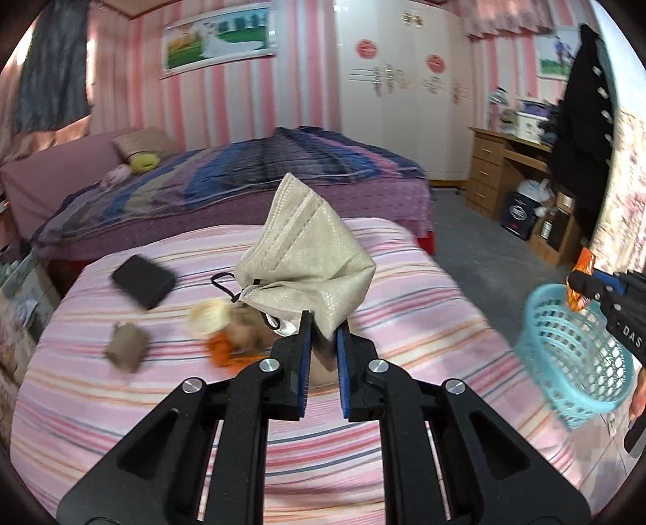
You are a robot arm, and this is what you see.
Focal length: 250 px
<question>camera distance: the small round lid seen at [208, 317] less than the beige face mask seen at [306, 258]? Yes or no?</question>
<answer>no</answer>
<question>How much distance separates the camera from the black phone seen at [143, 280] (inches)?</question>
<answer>Relative to the camera, the black phone seen at [143, 280] sits at a depth of 13 in.</answer>
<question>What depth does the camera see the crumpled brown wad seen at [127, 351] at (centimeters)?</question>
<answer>The crumpled brown wad seen at [127, 351] sits 20 cm from the camera.</answer>
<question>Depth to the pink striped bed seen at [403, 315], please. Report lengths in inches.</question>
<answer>The distance between the lens and the pink striped bed seen at [403, 315] is 11 in.</answer>
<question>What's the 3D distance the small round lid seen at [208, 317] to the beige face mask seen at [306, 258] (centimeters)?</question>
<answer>The small round lid seen at [208, 317] and the beige face mask seen at [306, 258] sit about 22 cm from each other.</answer>
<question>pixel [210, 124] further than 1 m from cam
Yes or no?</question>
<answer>yes</answer>
